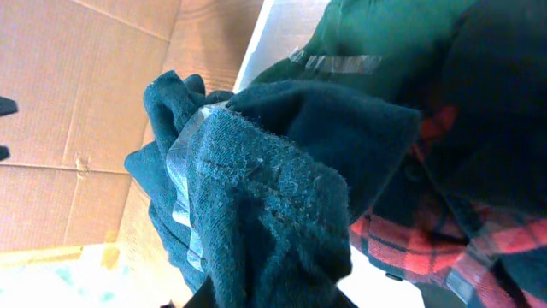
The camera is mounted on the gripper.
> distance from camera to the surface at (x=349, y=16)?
0.190 m
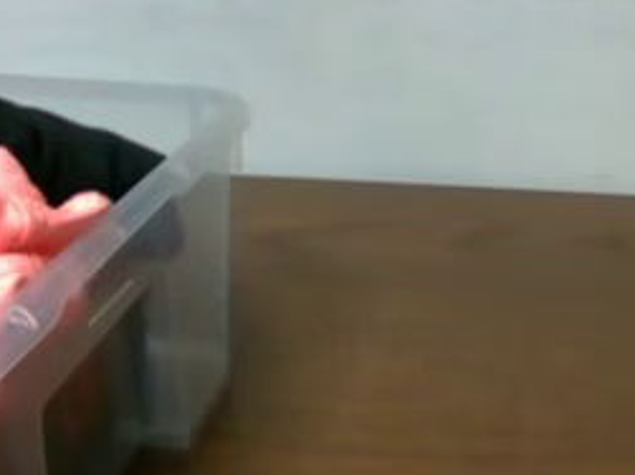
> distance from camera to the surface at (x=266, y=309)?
0.469 m
